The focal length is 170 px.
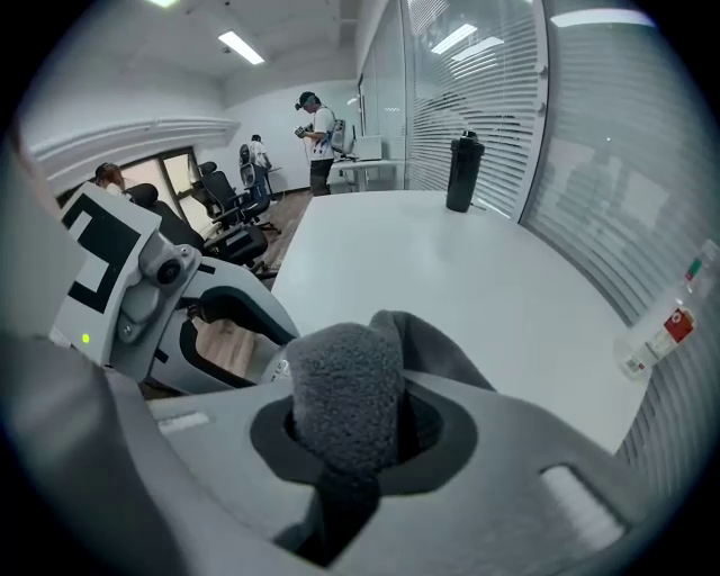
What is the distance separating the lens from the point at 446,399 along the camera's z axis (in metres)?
0.062

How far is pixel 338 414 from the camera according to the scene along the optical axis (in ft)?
0.195

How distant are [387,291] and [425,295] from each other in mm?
51

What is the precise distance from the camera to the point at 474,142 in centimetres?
29.4

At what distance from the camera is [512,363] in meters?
0.138

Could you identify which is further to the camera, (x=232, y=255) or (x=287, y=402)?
(x=232, y=255)

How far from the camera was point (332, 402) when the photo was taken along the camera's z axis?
0.062 meters

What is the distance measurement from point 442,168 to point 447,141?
0.146m

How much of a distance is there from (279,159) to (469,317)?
198.23 inches

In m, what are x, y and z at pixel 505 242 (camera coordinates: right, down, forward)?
(0.326, -0.098, 0.314)

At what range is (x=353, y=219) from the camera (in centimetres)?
40.4

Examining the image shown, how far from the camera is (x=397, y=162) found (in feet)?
4.825

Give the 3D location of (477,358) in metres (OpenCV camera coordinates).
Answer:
(0.120, 0.076, 0.150)

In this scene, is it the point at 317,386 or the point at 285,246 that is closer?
the point at 317,386

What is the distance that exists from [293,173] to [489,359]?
4962 mm

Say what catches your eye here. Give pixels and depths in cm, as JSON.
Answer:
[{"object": "bunched grey cloth", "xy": [345, 388], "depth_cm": 6.5}]

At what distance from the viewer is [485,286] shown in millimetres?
221

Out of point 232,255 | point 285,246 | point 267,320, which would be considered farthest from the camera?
point 285,246
